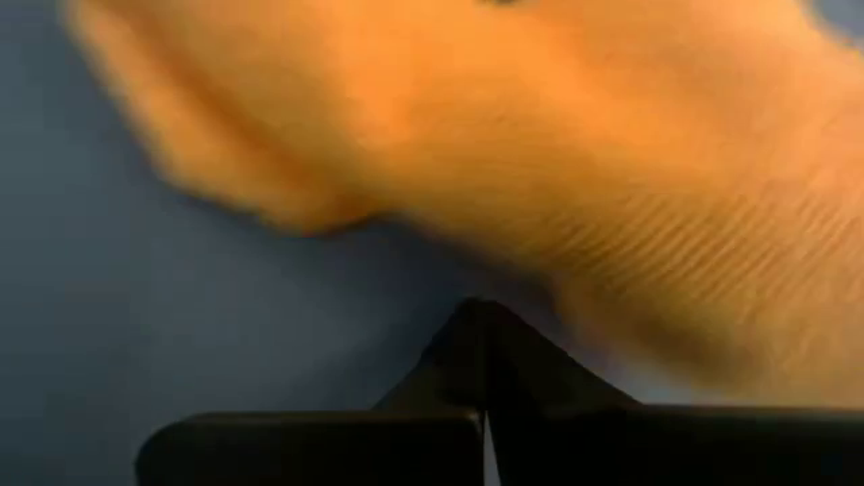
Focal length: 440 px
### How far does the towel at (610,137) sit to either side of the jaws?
2.5 centimetres to the right

